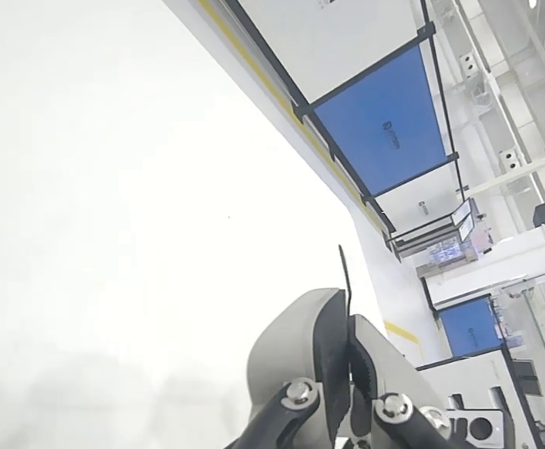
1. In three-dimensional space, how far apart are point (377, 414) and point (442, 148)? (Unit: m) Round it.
3.4
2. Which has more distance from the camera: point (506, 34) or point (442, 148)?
point (506, 34)
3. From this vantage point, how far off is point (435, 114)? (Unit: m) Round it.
2.8
